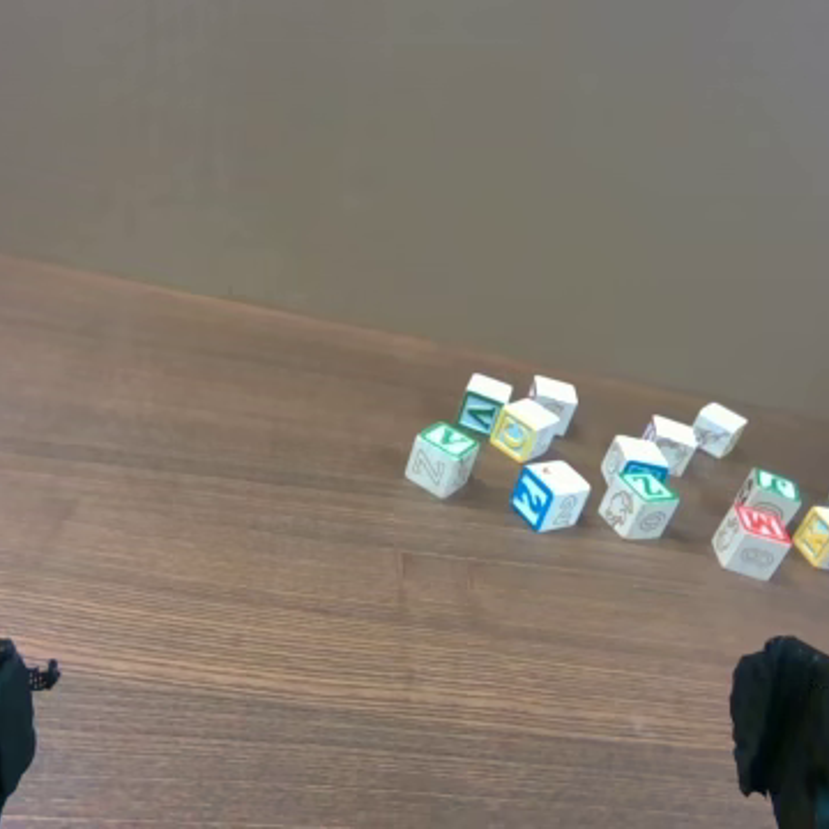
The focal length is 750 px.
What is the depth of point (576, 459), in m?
0.523
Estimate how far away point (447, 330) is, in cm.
63.6
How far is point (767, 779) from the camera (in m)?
0.092
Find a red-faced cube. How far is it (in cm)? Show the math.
Pixel: (749, 542)
Edges: (741, 571), (761, 512)
Span in pixels = sqrt((761 - 741)**2 + (571 - 512)**2) = 62 px
Physical span ~ 3.8 cm
Distance from the camera = focal length * physical span / span in pixels = 750 * 3.8 / 62 = 46.0 cm
